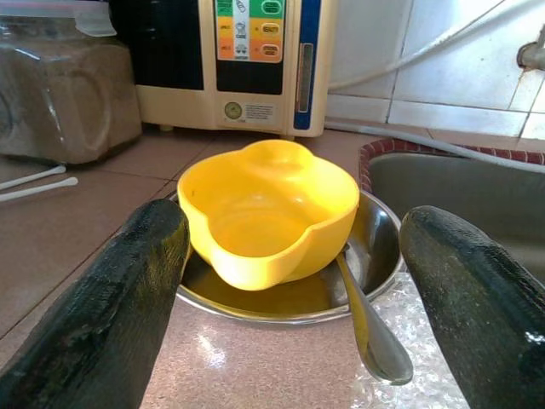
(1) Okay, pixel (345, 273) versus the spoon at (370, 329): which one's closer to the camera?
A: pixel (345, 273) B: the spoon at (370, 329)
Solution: B
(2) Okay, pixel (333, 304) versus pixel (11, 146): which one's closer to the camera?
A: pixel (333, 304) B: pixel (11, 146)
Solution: A
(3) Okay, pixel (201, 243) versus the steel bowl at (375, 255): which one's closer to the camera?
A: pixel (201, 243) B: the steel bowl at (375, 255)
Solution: A
